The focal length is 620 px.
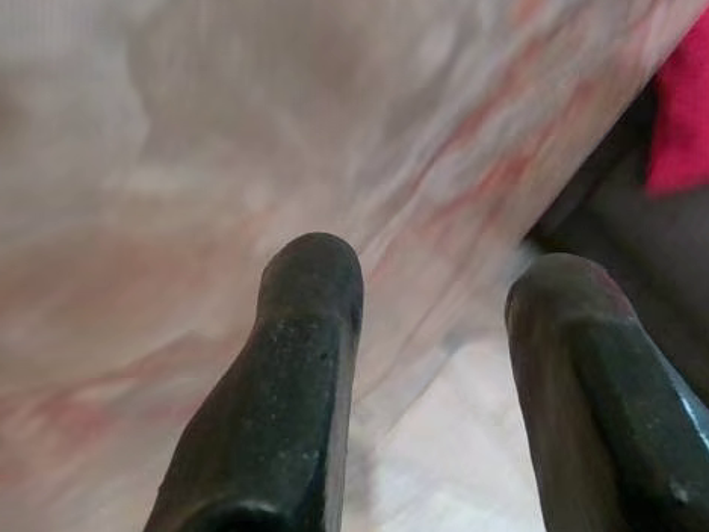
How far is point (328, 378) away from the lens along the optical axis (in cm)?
6.6

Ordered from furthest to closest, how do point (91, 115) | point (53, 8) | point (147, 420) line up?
point (147, 420)
point (91, 115)
point (53, 8)

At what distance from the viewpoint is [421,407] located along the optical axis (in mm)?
1034

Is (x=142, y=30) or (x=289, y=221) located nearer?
(x=142, y=30)

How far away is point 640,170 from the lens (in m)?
0.823

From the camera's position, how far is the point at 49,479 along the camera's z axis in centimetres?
27.3

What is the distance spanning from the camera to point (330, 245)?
101 millimetres

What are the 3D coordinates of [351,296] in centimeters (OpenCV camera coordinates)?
(0.0, 0.4, 8.9)

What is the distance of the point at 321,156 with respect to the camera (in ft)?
0.743

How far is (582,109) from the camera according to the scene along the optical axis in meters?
0.547

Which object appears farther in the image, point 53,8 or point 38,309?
point 38,309

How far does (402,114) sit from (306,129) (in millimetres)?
60

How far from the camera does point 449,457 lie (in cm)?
99.6

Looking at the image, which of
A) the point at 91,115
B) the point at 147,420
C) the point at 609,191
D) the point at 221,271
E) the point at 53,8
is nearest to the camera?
the point at 53,8

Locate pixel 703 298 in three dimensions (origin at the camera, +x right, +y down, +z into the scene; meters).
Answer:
(0.485, 0.045, 0.826)

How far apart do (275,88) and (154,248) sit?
0.207 ft

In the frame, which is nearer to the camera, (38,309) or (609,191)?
(38,309)

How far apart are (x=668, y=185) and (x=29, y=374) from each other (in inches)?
32.61

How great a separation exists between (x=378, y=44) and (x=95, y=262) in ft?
0.359

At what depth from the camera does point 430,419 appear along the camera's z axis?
102.6 cm

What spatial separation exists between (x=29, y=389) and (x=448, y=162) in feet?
0.738

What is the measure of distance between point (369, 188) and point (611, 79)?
36.8 cm

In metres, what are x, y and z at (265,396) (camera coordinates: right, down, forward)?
(-0.009, 0.013, 0.062)
